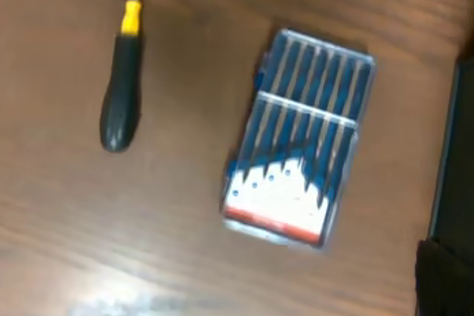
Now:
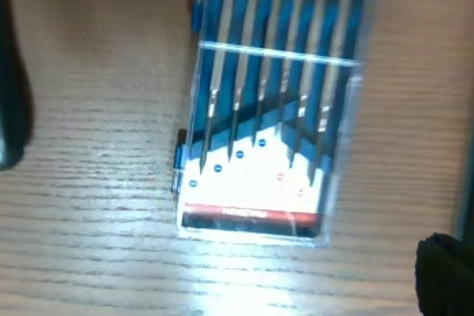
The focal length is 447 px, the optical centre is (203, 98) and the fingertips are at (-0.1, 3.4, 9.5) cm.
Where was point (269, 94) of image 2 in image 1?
[297, 137]
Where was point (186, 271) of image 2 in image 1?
[219, 263]
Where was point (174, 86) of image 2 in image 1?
[234, 125]
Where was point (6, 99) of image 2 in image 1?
[130, 106]
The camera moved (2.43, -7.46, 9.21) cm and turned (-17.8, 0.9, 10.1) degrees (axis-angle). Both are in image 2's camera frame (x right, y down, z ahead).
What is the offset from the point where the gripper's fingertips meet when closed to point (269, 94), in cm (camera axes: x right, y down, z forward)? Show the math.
Same point in image 1: (297, 137)
Lens distortion: small
Without the rotation = (297, 137) rotated by (17.8, -0.9, -10.1) degrees = (285, -20)
Parallax in y = -20 - 94 = -114 px
Pixels from centre = -20 - 98 = -118 px
Depth = (focal length * move down - pixels from centre * move ahead) / parallax = (447 * (-7.46) - (-118) * 9.21) / (-114) = (-3334.62 - (-1086.78)) / (-114) = -2247.84 / (-114) = 19.7 cm
Right of the camera = (x - centre x) * depth / focal length = (269 - 203) * 19.7 / 447 = 2.9 cm
Down from the camera = (y - centre y) * depth / focal length = (94 - 98) * 19.7 / 447 = -0.2 cm
Offset = (right, down, depth) - fingertips = (2.9, -0.2, 19.7) - (-0.1, 3.4, 9.5) = (3.0, -3.6, 10.2) cm
Would closing now pinch that exact spot? no
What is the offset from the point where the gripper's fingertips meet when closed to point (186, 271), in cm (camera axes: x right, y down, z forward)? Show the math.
Same point in image 1: (219, 263)
Lens distortion: small
Without the rotation = (219, 263) rotated by (17.8, -0.9, -10.1) degrees = (226, 113)
Parallax in y = 113 - 271 = -158 px
Pixels from centre = 113 - 98 = 15 px
Depth = (focal length * move down - pixels from centre * move ahead) / parallax = (447 * (-7.46) - 15 * 9.21) / (-158) = (-3334.62 - 138.15) / (-158) = -3472.77 / (-158) = 22.0 cm
Right of the camera = (x - centre x) * depth / focal length = (186 - 203) * 22.0 / 447 = -0.8 cm
Down from the camera = (y - centre y) * depth / focal length = (271 - 98) * 22.0 / 447 = 8.5 cm
Offset = (right, down, depth) - fingertips = (-0.8, 8.5, 22.0) - (-0.1, 3.4, 9.5) = (-0.7, 5.1, 12.5) cm
Would closing now pinch that exact spot? no
